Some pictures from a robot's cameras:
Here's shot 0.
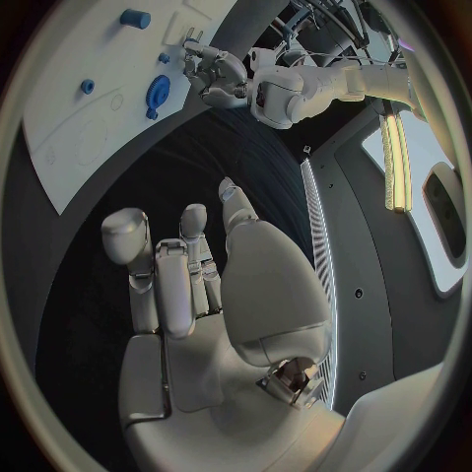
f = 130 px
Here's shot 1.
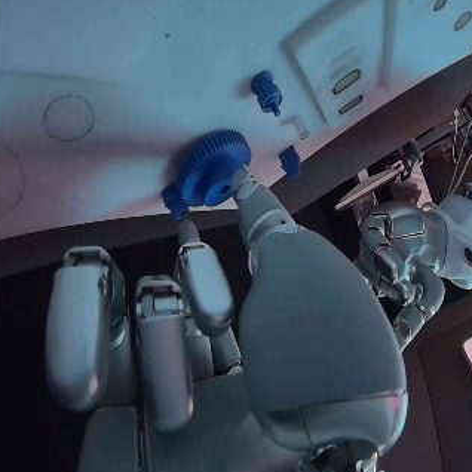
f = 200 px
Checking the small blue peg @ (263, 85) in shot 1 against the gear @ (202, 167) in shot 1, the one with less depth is the small blue peg.
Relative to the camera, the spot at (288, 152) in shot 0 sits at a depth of 2381 millimetres.
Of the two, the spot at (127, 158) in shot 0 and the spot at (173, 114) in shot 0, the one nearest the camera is the spot at (127, 158) in shot 0.
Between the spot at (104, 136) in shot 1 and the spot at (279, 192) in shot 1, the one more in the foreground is the spot at (104, 136) in shot 1.
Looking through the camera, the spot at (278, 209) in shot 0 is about 1411 millimetres away.
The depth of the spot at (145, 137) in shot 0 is 271 millimetres.
